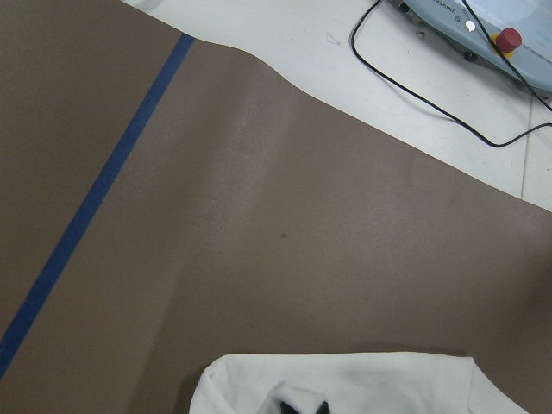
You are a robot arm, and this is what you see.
Of the spot at (520, 146) and the spot at (253, 389), which is a longer way from the camera?
A) the spot at (253, 389)
B) the spot at (520, 146)
B)
Estimate depth: the spot at (88, 392).
A) 8.5 inches
B) 3.9 inches
A)
I'd like to know which is nearer the camera: the spot at (535, 92) or the spot at (329, 297).
A) the spot at (329, 297)
B) the spot at (535, 92)
A)
